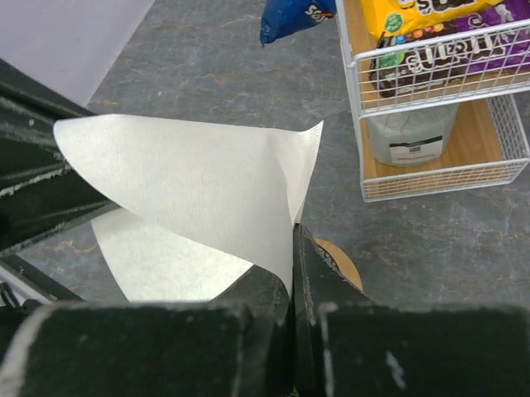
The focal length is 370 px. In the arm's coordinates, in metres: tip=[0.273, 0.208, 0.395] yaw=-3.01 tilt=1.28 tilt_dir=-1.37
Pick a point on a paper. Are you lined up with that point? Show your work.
Paper: at (193, 181)
Spot straight below the gripper: (292, 234)
Offset right in the picture ≈ -0.022 m
Offset up in the picture ≈ 0.008 m
Picture right, in the arm's axes = (cos(yaw), sin(yaw)) = (cos(-3.01), sin(-3.01)) = (-0.991, -0.131)
Picture up, in the arm's axes = (-sin(yaw), cos(yaw)) = (0.131, -0.991)
Move = offset right × picture right + offset up × picture up = -0.022 × (-0.991, -0.131) + 0.008 × (0.131, -0.991) = (0.023, -0.005) m
New position = tip + move = (0.273, 0.208) + (0.023, -0.005) = (0.296, 0.203) m
Distance to move = √(0.023² + (-0.005)²) = 0.024 m
Lined up (within 0.02 m)? 0.024 ≥ 0.02, so no
